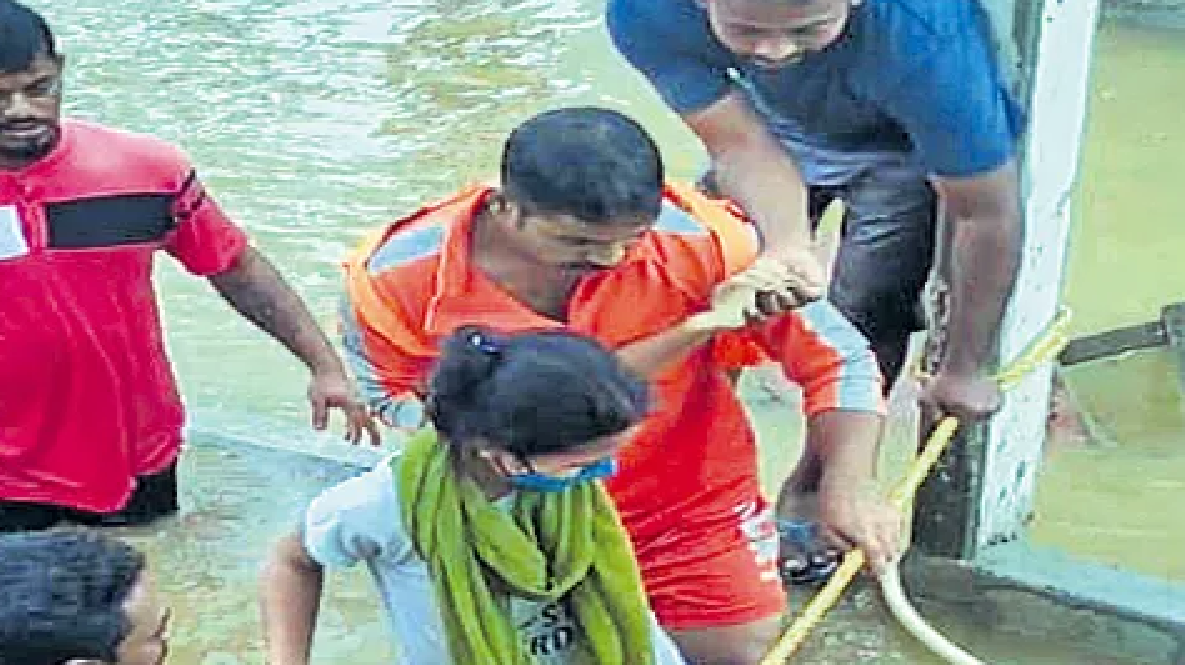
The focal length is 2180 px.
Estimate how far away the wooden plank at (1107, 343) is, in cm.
559.0
